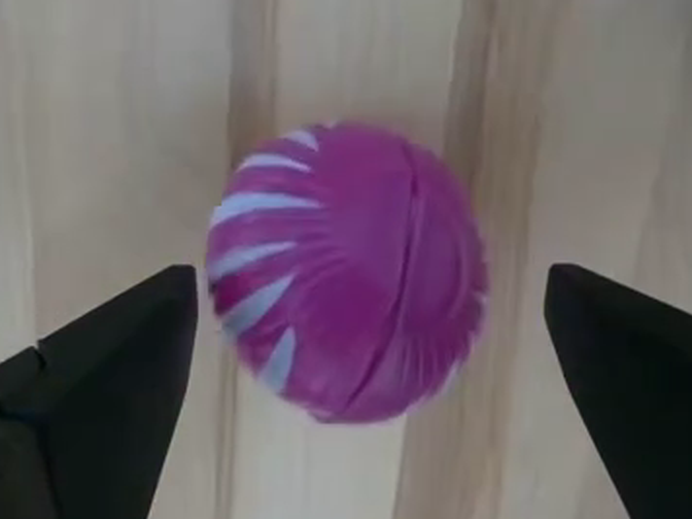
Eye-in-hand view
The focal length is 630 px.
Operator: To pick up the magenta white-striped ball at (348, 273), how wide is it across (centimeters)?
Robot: about 4.8 cm
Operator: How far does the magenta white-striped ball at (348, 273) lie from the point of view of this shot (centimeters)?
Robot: about 9.8 cm
